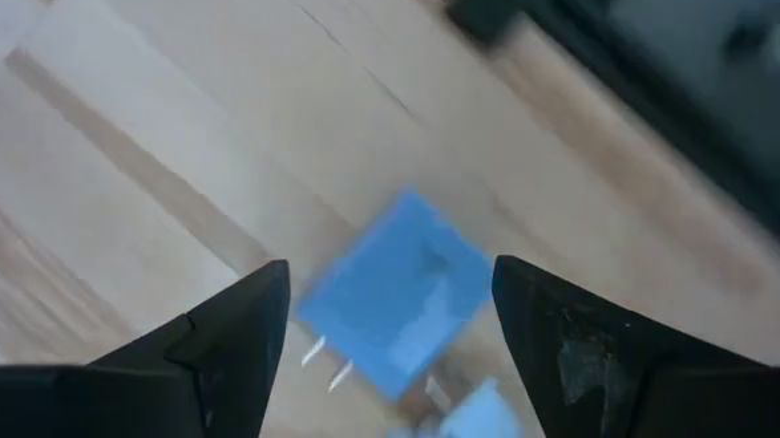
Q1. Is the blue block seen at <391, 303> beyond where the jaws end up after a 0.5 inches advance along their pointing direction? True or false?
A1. True

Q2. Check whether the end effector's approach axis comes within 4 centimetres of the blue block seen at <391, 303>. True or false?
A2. True

